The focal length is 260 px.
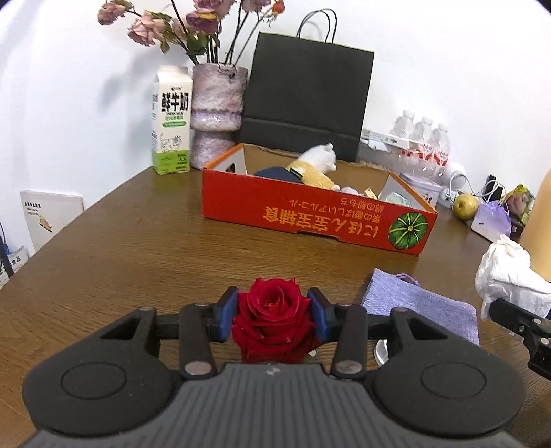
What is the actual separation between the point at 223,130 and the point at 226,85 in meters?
0.099

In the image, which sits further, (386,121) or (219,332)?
(386,121)

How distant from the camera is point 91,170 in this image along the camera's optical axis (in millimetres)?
660

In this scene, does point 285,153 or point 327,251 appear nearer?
point 327,251

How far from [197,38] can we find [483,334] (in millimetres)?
679

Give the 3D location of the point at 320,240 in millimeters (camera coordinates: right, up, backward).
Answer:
(62, -14, -339)

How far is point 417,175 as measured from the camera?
0.597m

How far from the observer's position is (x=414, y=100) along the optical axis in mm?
560

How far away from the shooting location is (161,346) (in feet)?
0.529

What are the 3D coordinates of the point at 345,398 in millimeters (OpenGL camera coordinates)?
(16, -38, -48)

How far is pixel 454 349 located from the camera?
0.057 m

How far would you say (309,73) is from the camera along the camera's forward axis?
0.458m

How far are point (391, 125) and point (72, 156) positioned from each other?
0.987 metres

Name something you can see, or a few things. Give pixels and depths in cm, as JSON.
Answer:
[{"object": "flat woven lilac pouch", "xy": [420, 305], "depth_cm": 22.9}, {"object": "matte black paper bag", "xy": [307, 100], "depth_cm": 48.4}, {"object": "milk carton", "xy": [171, 121], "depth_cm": 45.8}, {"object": "shallow red cardboard box", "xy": [317, 221], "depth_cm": 32.9}, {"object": "soft plush toy", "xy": [319, 165], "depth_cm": 45.1}, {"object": "red rose", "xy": [274, 317], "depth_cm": 12.3}]

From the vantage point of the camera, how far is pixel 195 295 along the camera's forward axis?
22.1cm

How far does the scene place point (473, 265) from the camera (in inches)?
13.25

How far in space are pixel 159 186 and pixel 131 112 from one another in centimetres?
34.8

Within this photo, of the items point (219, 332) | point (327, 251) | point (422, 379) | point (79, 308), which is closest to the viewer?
point (422, 379)
